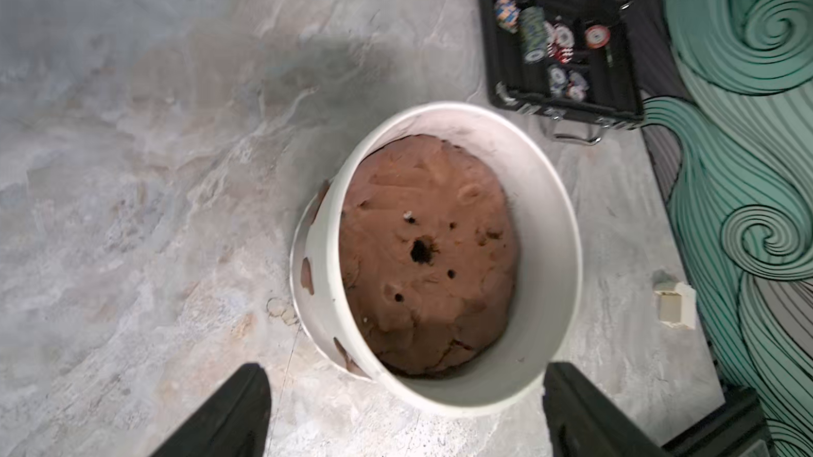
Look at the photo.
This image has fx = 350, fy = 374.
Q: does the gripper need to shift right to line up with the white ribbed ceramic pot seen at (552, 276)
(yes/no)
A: yes
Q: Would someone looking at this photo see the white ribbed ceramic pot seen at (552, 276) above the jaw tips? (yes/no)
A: Yes.
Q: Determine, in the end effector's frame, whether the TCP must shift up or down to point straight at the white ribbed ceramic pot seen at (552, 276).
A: It's down in the gripper's frame.
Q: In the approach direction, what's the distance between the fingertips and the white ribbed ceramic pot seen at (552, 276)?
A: Something like 6in.
